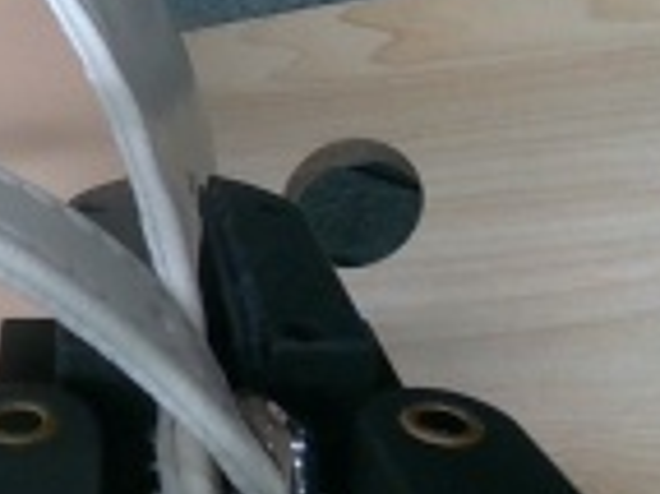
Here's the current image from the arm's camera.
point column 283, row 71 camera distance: 398 millimeters
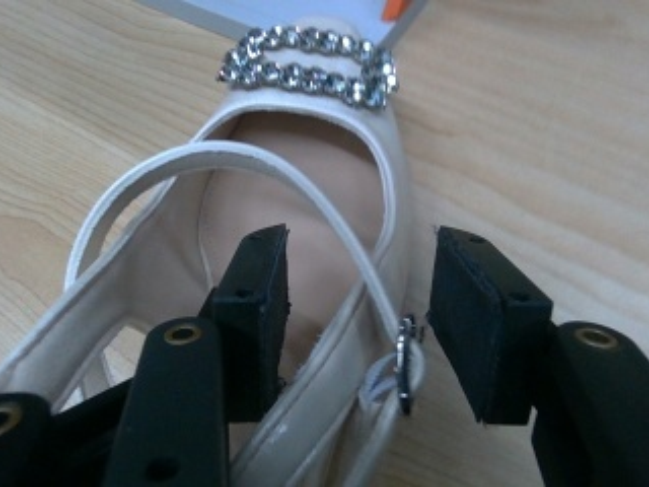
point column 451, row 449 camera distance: 132 millimeters
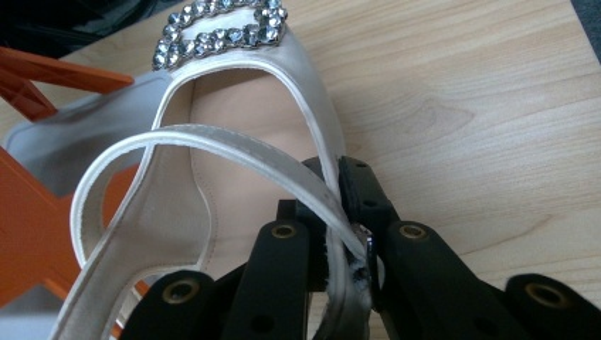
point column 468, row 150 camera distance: 172 millimeters
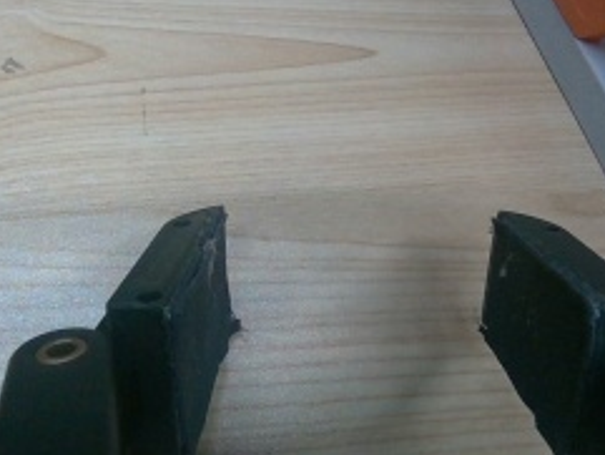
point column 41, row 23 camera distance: 142 millimeters
